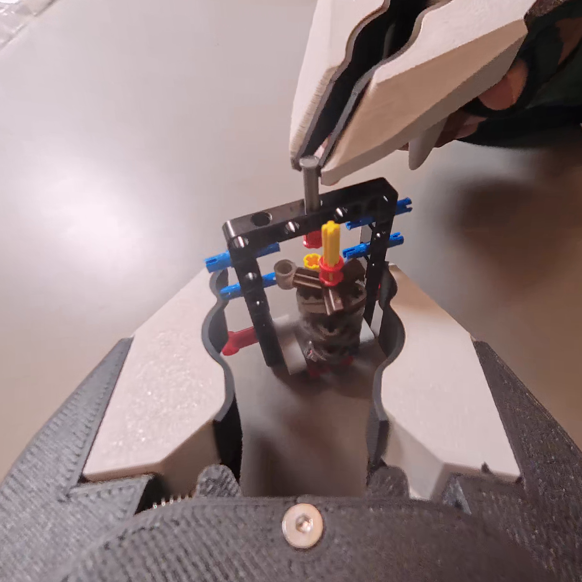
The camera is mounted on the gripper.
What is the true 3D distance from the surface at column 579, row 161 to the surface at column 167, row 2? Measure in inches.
15.9 inches
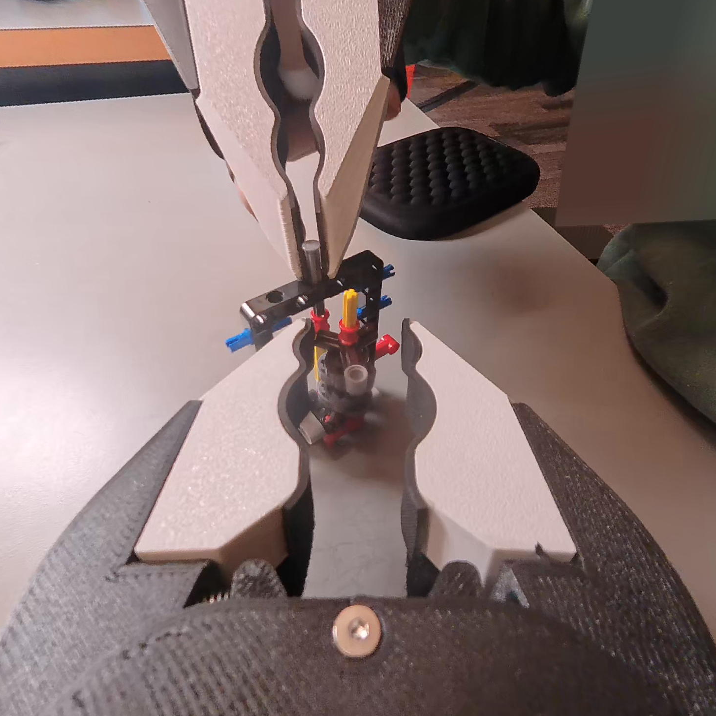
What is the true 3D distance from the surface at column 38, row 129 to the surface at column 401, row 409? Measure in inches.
19.1 inches
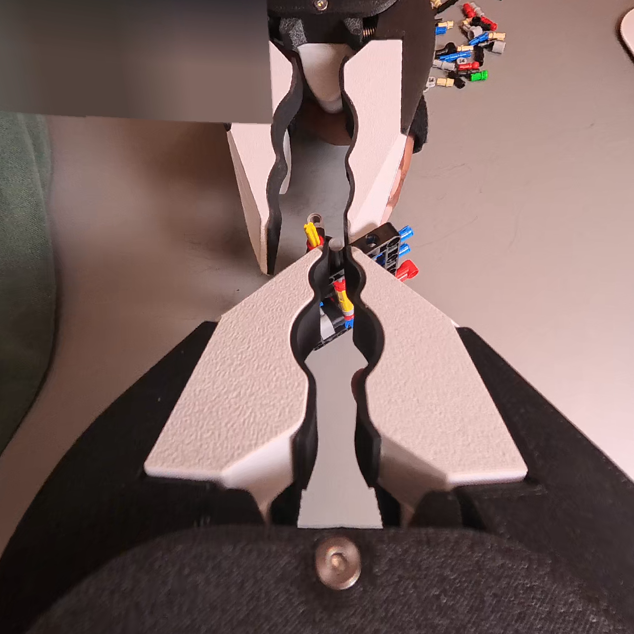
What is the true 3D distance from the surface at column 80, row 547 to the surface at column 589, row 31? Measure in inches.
16.1 inches
